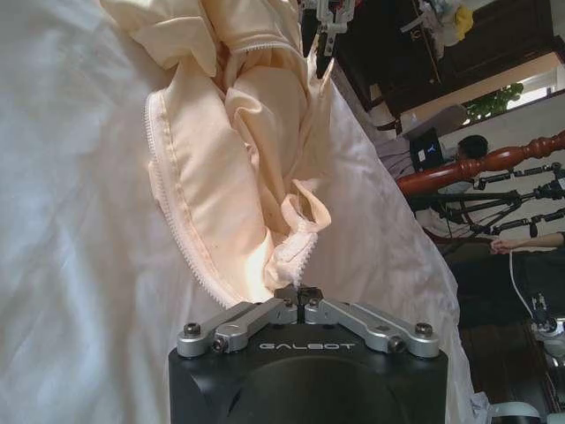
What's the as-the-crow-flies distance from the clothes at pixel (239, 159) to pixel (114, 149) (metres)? 0.11 m.
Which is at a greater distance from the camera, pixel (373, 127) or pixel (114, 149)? Pixel (373, 127).
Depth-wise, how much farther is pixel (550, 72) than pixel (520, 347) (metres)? 1.83 m.
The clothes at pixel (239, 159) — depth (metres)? 0.32 m.
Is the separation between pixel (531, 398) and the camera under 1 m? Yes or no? No.
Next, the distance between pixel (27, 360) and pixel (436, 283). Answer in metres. 1.25 m.
